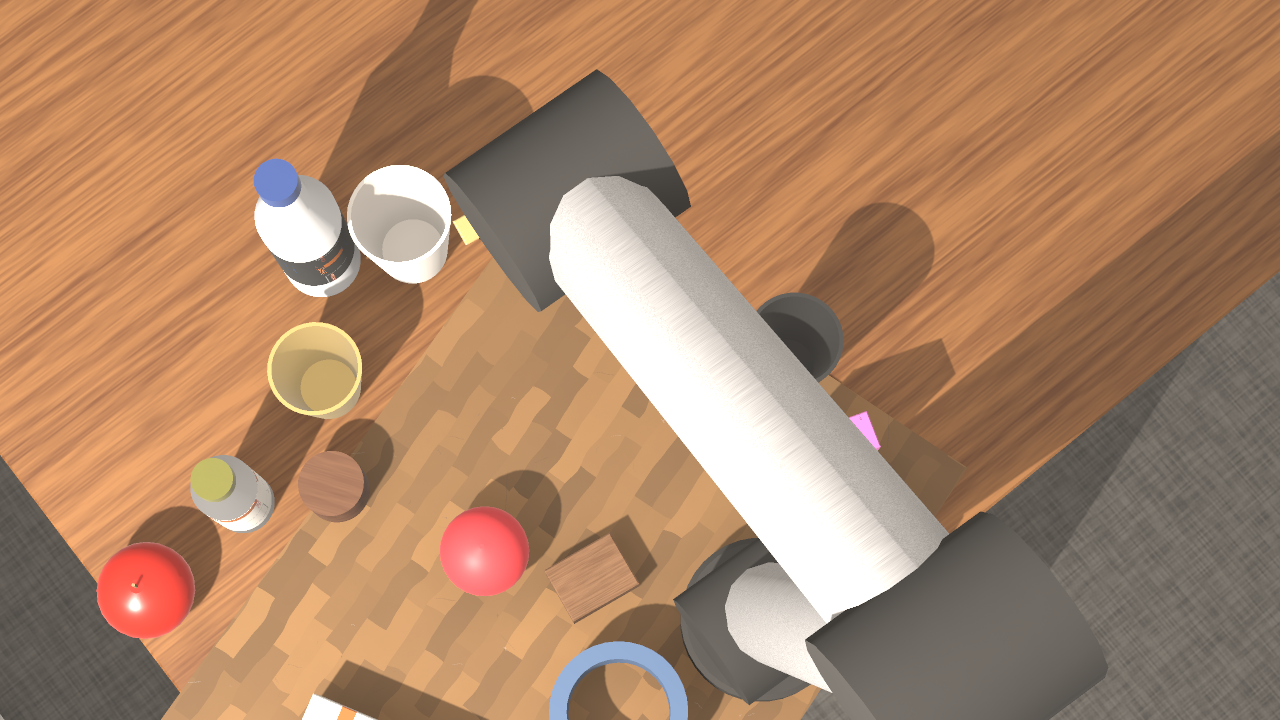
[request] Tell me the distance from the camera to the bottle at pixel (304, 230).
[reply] 1.58 m
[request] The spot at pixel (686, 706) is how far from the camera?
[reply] 1.62 m
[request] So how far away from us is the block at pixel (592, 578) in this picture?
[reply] 1.67 m
